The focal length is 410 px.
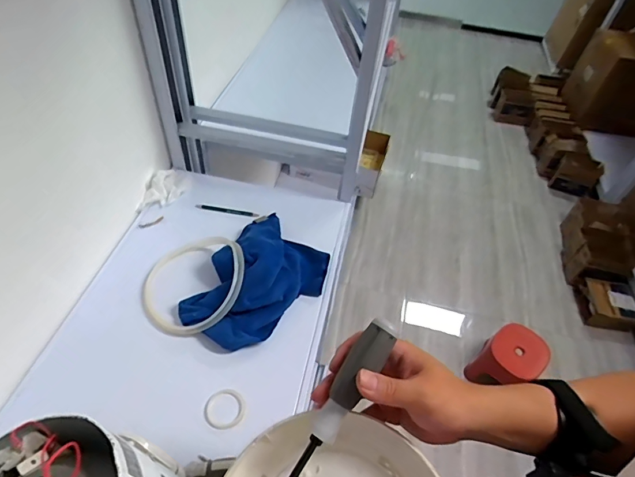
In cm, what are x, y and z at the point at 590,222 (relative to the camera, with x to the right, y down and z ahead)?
(151.3, -8.8, 229.3)

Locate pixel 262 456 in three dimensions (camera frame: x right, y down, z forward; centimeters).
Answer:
(-5.1, 20.2, 38.5)

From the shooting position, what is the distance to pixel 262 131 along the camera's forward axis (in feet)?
2.985

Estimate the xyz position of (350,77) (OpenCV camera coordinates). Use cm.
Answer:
(5.9, -28.8, 73.9)

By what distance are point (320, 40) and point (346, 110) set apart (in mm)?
150

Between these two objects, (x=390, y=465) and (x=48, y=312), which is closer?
(x=390, y=465)

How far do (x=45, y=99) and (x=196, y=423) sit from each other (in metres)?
0.581

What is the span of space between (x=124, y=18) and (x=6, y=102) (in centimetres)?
23.4

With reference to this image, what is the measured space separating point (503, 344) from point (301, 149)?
1209 mm

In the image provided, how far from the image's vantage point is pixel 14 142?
0.690 metres

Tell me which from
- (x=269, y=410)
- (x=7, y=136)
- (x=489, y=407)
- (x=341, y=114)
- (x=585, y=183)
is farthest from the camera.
(x=585, y=183)

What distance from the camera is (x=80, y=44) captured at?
0.674 m

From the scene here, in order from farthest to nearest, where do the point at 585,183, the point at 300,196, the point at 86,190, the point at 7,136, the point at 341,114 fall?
the point at 585,183
the point at 300,196
the point at 341,114
the point at 86,190
the point at 7,136

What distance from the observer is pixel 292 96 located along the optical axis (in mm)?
910

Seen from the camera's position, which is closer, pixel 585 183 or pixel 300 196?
pixel 300 196

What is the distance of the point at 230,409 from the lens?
600 millimetres

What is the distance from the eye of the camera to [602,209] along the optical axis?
2.271 metres

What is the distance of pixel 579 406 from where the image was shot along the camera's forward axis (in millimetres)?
388

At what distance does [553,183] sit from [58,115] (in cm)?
252.7

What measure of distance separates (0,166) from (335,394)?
677 mm

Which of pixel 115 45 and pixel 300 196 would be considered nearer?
pixel 115 45

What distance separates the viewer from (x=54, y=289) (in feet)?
2.388

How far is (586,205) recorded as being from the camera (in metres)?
2.301
